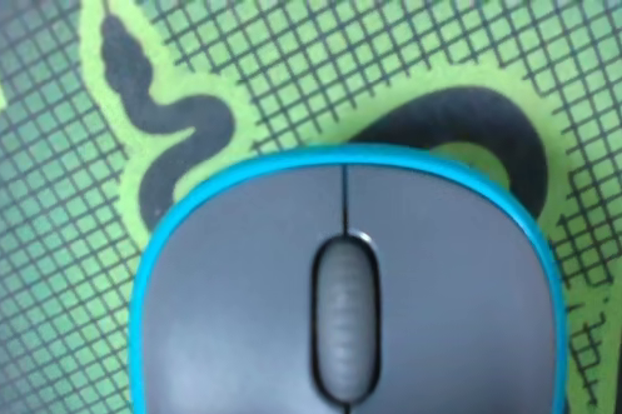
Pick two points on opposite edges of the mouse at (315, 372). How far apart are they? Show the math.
Actual span ≈ 5.5 cm
Edge pixels: (130, 372), (565, 372)
Apparent span = 565 − 130 = 435 px
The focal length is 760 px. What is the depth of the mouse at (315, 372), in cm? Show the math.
Depth = focal length × actual span / apparent span = 760 × 5.5 / 435 = 9.6 cm
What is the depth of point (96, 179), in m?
0.135
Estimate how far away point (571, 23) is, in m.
0.125
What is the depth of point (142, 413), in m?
0.096
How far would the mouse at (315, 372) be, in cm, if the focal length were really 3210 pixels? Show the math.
Depth = focal length × actual span / apparent span = 3210 × 5.5 / 435 = 40.6 cm
